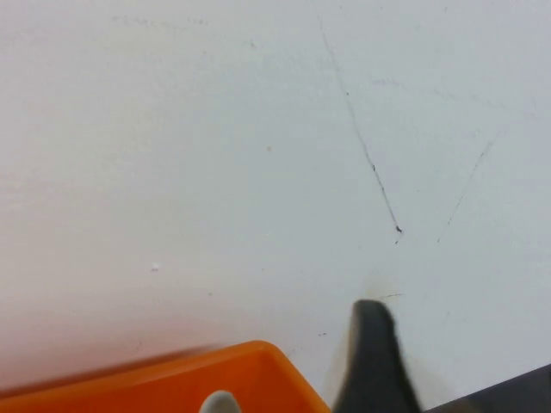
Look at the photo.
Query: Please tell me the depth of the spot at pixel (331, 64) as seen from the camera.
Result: 22.1 cm
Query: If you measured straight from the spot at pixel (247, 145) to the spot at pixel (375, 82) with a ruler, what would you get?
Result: 6.7 cm
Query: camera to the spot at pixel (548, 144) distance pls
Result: 31.2 cm
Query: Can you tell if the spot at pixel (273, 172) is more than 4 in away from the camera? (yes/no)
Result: Yes
